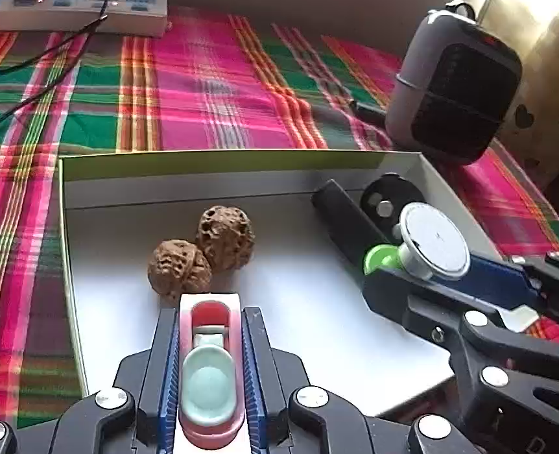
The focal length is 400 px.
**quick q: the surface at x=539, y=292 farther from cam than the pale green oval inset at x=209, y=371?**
yep

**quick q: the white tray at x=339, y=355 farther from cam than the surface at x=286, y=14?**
nope

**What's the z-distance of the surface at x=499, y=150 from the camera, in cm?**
47.5 centimeters

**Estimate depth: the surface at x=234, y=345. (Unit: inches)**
4.3 inches

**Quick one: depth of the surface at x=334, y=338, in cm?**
19.0 centimeters

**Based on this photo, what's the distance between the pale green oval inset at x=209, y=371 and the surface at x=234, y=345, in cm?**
1.1 centimeters

